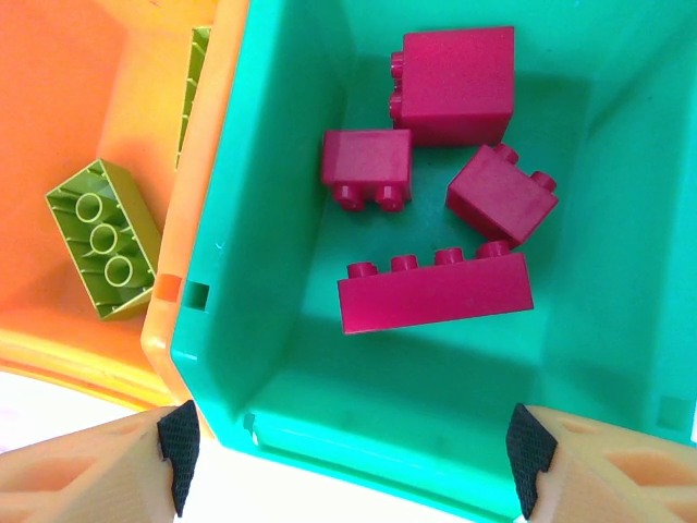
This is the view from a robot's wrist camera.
Q1. Let me know the depth of the green container seen at <272, 218>. Measure in millimetres. A rough figure will do.
A1. 134 mm

Q2. Let me know the depth of the spot at pixel <431, 110>. Measure in millimetres. A rough figure will do.
A2. 149 mm

Q3. Let me know the depth of the spot at pixel <493, 145>. Measure in millimetres. A rough figure will do.
A3. 173 mm

Q4. Let me know the depth of the spot at pixel <149, 111>. Measure in millimetres. A rough figure will do.
A4. 207 mm

Q5. Let me know the depth of the spot at pixel <537, 218>. Measure in millimetres. A rough figure will do.
A5. 144 mm

Q6. Let me know the depth of the spot at pixel <221, 257>. Measure in millimetres. A rough figure will do.
A6. 111 mm

Q7. distance camera the spot at pixel <90, 459>
Measure in millimetres. A rough figure will do.
A7. 69 mm

